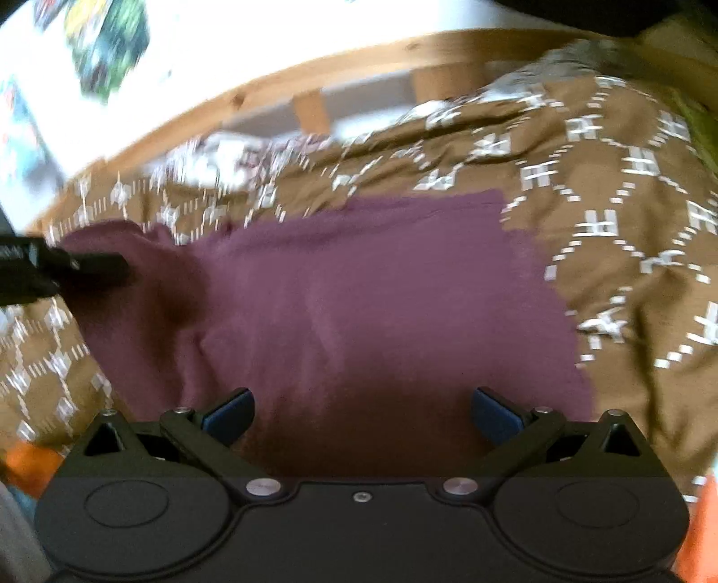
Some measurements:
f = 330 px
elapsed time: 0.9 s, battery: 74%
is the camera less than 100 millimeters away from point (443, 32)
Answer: no
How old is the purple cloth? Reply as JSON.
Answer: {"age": null, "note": "can't tell from the photo"}
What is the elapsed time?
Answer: The elapsed time is 0.9 s.
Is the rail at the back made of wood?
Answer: Yes, it looks wooden.
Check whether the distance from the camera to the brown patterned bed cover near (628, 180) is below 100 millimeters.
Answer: no
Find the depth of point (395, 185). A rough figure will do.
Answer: Roughly 311 millimeters.
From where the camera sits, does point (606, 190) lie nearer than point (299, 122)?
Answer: yes
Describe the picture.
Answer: A black gripper with two fingers is in front of a purple cloth lying on a brown and white patterned cover, with a curved wooden rail behind.
